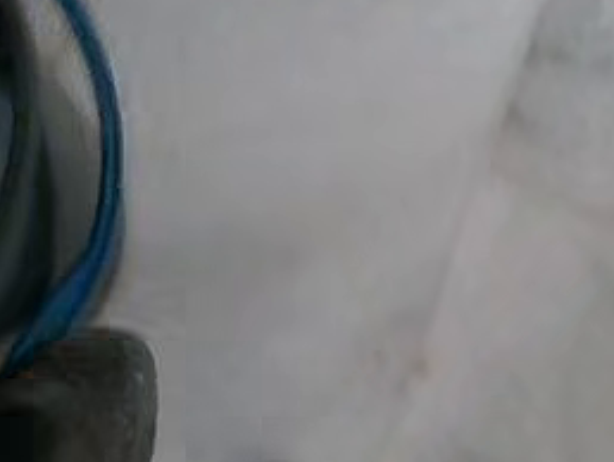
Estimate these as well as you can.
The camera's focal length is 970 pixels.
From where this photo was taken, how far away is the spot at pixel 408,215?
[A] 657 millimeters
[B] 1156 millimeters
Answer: [A]
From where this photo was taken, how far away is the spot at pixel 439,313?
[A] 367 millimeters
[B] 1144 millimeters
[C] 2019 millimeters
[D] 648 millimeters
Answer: [D]
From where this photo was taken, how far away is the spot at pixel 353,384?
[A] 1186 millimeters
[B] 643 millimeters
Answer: [B]
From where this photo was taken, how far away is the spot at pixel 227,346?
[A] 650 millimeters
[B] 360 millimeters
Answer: [A]
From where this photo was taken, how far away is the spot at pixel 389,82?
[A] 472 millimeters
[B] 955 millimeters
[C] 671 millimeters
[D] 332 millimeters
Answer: [C]
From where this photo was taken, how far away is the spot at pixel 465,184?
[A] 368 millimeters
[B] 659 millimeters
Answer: [B]
